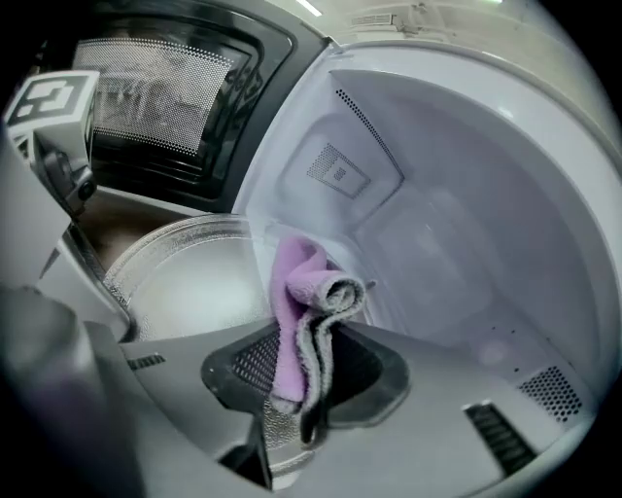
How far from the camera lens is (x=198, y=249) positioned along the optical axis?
4.65 inches

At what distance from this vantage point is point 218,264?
12.3cm

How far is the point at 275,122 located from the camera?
4.65 inches

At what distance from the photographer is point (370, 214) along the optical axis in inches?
12.55

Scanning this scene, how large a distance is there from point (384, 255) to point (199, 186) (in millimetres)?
350

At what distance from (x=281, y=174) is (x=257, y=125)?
62 mm

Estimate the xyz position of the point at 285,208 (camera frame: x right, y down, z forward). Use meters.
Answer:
(-0.039, -0.057, 0.214)

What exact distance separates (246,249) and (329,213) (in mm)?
187

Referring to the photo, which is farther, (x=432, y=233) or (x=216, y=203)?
(x=432, y=233)

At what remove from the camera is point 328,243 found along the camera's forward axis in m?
0.270

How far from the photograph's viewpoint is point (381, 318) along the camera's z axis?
0.743 ft

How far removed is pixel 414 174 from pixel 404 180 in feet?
0.117

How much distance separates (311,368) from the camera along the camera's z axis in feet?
0.277

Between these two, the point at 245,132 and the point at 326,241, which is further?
the point at 326,241

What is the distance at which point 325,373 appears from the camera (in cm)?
8.5

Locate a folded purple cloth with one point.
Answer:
(296,293)

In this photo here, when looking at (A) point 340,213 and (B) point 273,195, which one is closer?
(B) point 273,195

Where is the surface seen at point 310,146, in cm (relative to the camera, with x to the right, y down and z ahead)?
(-0.1, -13.1, 17.0)
